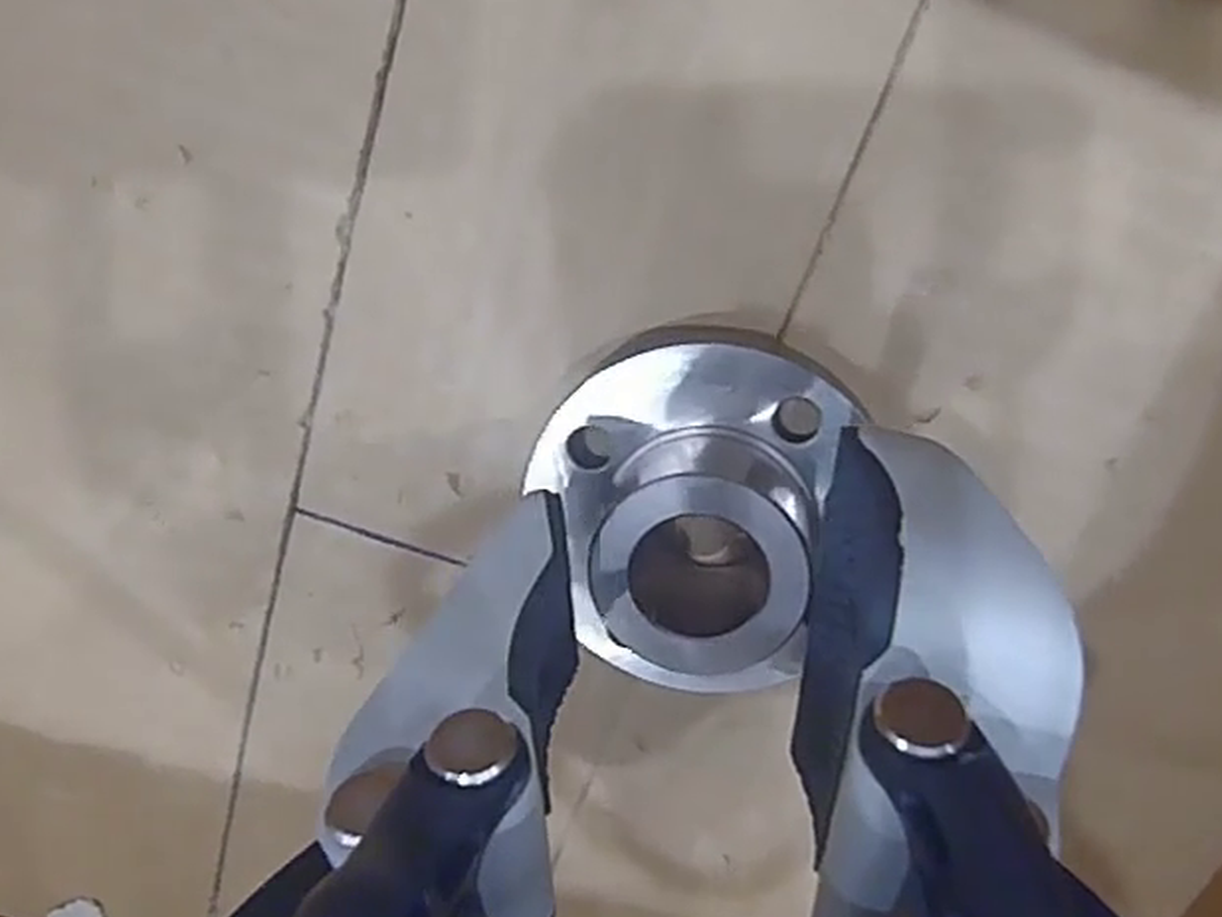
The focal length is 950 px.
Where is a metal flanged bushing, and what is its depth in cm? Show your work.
Position in the image: (694, 452)
Edge pixels: (637, 674), (722, 334)
Apparent size = √((722 - 637)² + (674 - 334)²) = 350 px
Actual size ≈ 4.8 cm
Distance = focal length · actual size / apparent size = 950 · 4.8 / 350 = 13.0 cm
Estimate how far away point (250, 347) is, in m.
0.137
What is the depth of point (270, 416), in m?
0.141
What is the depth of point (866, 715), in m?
0.089
